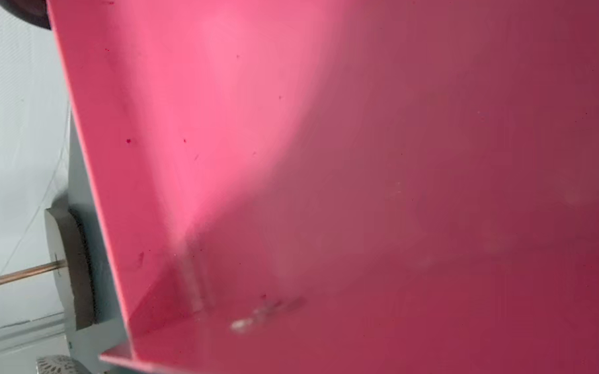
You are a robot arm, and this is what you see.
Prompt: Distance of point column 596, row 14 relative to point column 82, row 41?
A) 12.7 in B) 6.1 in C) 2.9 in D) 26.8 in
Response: B

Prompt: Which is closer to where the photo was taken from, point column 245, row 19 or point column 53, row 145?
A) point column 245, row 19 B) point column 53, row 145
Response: A

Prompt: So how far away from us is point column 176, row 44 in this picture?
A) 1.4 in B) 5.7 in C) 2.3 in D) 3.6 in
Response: B

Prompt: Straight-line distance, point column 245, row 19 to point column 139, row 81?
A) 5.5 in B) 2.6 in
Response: B

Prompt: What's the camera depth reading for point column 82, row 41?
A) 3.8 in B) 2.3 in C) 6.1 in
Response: C

